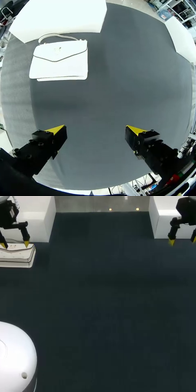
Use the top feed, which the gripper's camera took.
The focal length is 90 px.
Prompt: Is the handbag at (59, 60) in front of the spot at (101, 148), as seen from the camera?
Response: yes

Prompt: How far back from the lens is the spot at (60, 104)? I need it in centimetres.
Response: 30.1 cm.

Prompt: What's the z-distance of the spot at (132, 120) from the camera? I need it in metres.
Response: 0.345 m, roughly.

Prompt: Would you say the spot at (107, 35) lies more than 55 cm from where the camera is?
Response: no

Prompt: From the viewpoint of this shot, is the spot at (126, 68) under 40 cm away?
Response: yes

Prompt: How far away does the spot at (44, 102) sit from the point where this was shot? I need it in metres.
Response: It's about 0.291 m away.

